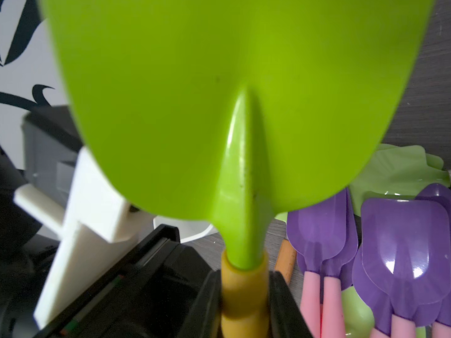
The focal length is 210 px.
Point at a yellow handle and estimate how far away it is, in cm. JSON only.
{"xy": [238, 317], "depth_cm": 6.8}
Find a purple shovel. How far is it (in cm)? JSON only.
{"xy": [406, 241], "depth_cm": 19.9}
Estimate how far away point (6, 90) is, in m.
0.393
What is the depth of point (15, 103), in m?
0.403
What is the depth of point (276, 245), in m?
0.295
